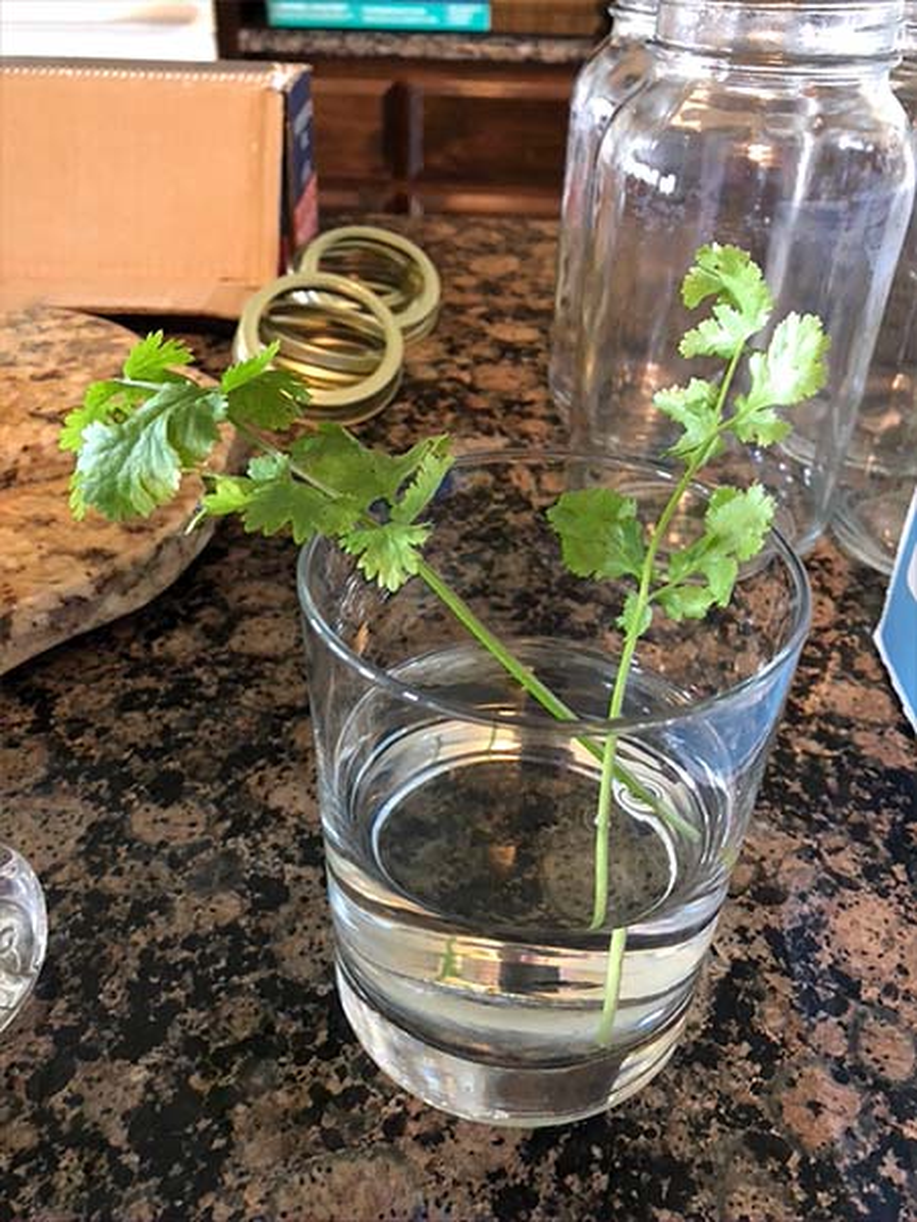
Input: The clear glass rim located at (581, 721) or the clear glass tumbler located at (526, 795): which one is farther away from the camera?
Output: The clear glass tumbler is deeper.
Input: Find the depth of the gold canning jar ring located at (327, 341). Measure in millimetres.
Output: Around 625 millimetres.
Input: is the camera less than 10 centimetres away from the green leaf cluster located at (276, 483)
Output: no
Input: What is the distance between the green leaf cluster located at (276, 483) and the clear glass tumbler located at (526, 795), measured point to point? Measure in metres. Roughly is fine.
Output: Straight line: 0.10 metres.
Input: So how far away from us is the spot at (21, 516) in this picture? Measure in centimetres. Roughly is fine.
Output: About 49 centimetres from the camera.
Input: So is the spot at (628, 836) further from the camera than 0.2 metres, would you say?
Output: yes
